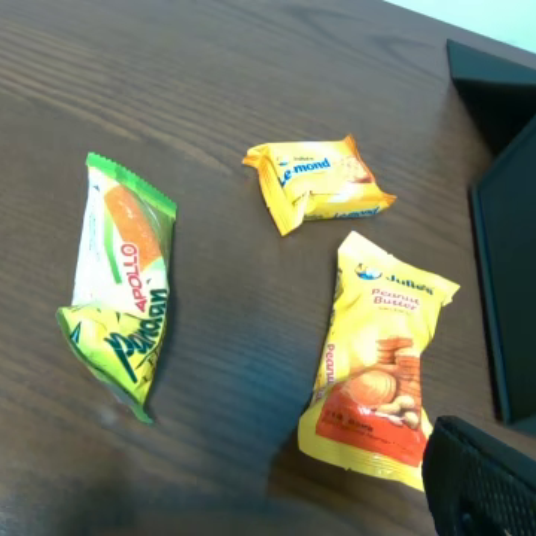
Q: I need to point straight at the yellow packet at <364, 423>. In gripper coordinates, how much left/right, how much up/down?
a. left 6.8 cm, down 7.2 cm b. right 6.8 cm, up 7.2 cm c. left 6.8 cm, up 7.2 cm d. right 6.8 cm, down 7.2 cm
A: d. right 6.8 cm, down 7.2 cm
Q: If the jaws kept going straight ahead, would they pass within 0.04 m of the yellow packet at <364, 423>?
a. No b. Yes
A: a. No
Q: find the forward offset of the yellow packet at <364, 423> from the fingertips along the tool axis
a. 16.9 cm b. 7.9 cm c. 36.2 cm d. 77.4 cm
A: b. 7.9 cm
